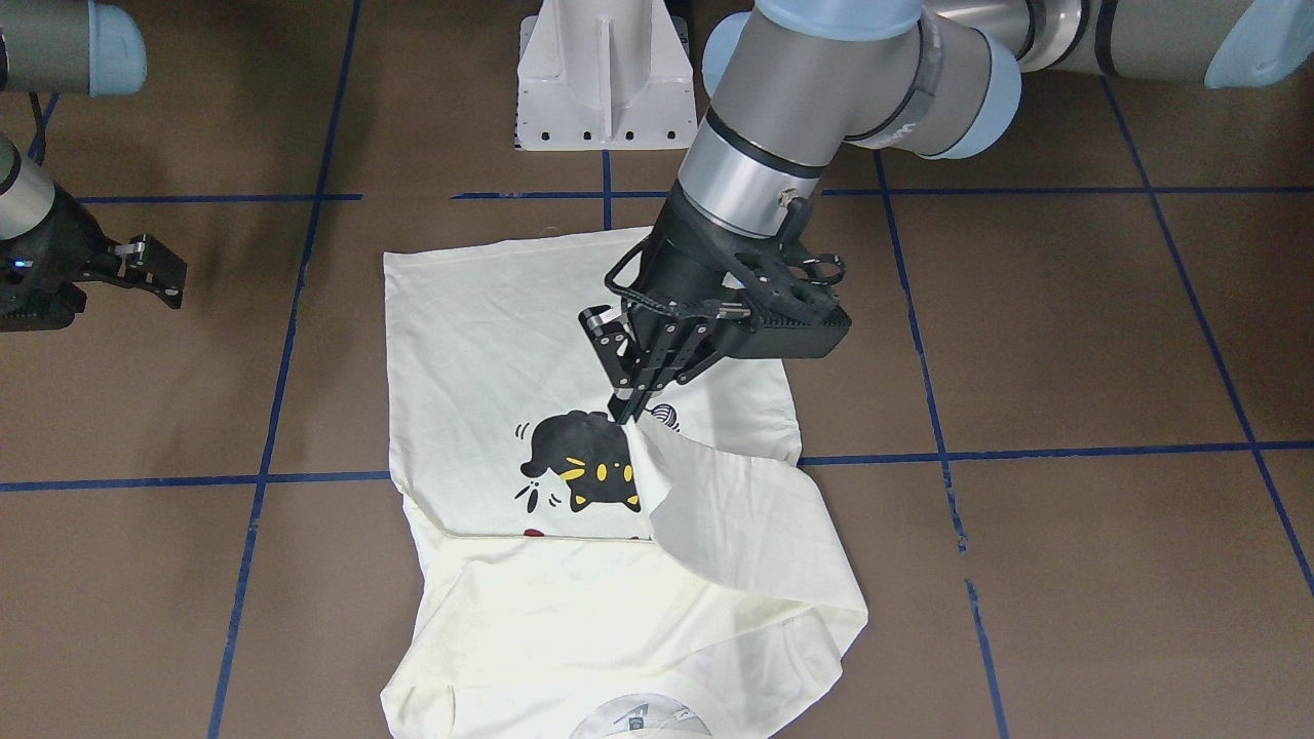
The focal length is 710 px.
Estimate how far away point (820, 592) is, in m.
0.76
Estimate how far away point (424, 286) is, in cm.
92.3
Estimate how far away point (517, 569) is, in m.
0.77
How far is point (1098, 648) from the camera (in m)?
0.78
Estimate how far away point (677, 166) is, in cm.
102.4
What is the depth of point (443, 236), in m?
0.96
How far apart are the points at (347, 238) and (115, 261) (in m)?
0.33
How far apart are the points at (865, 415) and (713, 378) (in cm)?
19.4
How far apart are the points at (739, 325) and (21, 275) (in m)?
0.57
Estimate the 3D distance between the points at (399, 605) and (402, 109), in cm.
71.3
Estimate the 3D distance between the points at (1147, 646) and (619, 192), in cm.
84.4
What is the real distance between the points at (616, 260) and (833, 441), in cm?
36.9
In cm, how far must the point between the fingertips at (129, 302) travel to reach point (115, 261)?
10.0
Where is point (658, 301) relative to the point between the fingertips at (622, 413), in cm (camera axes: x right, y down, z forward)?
2.7, -7.5, -9.3
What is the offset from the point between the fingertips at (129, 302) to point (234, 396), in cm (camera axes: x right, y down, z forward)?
2.7, 10.0, 13.2
